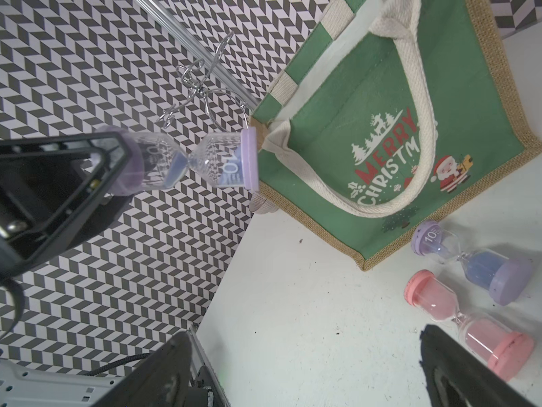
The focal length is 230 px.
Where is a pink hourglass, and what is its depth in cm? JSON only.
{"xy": [504, 346], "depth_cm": 17.9}
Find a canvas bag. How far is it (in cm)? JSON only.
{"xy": [353, 173], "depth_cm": 23.7}
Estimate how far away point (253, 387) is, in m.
0.397
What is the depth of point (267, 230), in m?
0.645
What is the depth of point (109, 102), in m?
0.623
